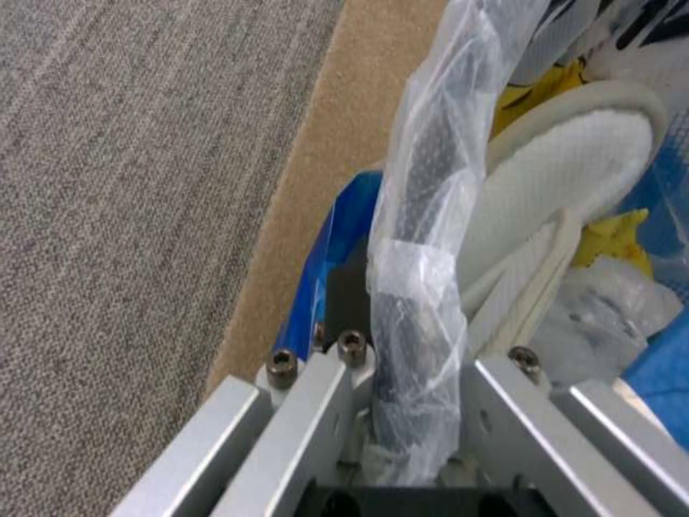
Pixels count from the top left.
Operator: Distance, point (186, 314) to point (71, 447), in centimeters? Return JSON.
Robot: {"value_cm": 12.3}
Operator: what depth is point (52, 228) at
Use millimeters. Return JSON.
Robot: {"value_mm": 338}
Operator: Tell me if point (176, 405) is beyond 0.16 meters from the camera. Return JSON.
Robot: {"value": true}
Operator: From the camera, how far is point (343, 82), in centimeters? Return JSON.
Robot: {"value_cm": 46.6}
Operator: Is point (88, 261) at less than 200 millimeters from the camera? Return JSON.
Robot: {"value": false}
